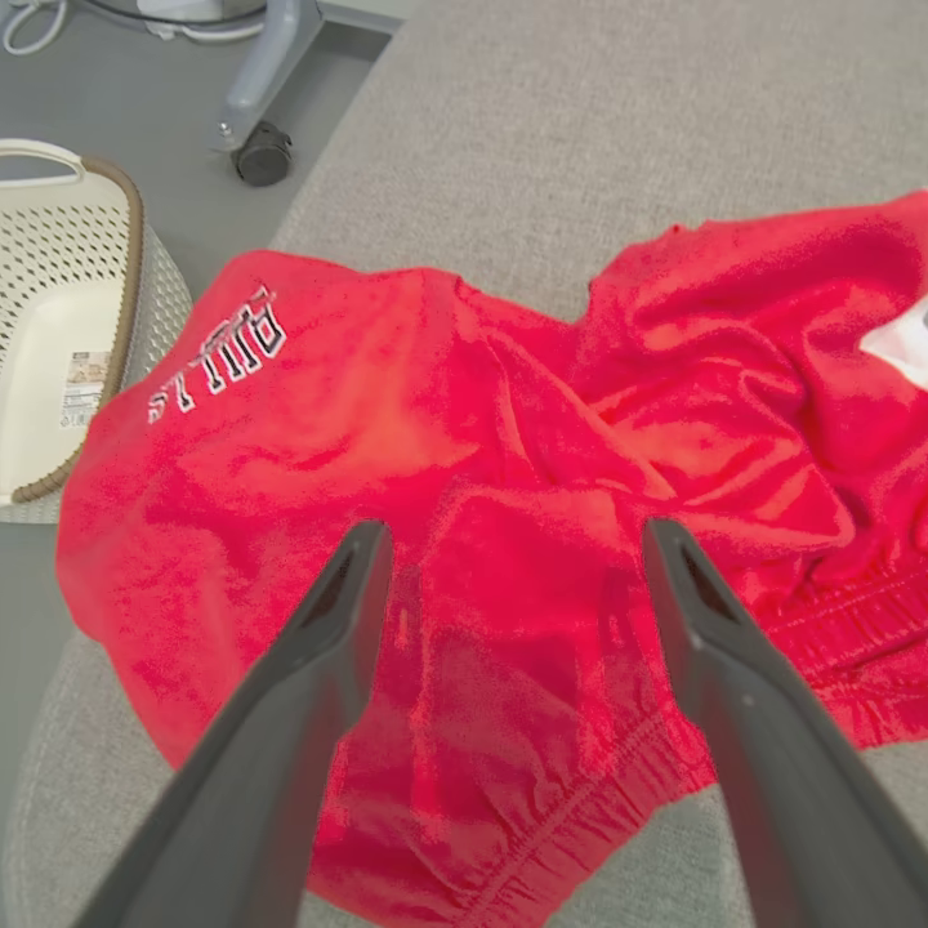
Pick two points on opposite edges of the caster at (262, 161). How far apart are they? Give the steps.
Real size: about 6.9 cm
Edge pixels: (244, 181), (287, 135)
Apparent size = sqrt((287 - 244)^2 + (181 - 135)^2) = 63 px
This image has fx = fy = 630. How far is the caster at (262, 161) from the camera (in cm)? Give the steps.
Depth = focal length * real size / apparent size = 630 * 6.9 / 63 = 69.0 cm
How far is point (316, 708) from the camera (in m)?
0.071
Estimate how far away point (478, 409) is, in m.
0.176
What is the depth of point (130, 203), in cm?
49.5
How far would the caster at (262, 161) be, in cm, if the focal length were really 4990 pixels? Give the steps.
Depth = focal length * real size / apparent size = 4990 * 6.9 / 63 = 546.5 cm
